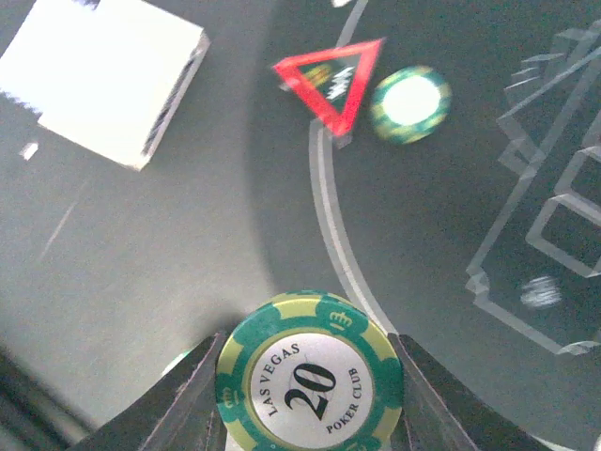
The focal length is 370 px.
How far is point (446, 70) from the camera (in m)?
0.232
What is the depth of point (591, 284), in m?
0.222
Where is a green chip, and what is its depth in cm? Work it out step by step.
Location: (411, 99)
Endpoints: (374, 122), (448, 85)
Size in pixels = sqrt((448 - 374)^2 + (122 - 85)^2) = 83 px
Actual size: about 4.8 cm
Depth = focal length * actual size / size in pixels = 370 * 4.8 / 83 = 21.4 cm
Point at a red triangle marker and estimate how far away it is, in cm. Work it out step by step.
Location: (339, 80)
Endpoints: (327, 50), (344, 135)
Size in pixels = sqrt((344 - 327)^2 + (135 - 50)^2) = 87 px
Actual size: about 5.4 cm
Depth = focal length * actual size / size in pixels = 370 * 5.4 / 87 = 23.0 cm
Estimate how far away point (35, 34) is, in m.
0.207
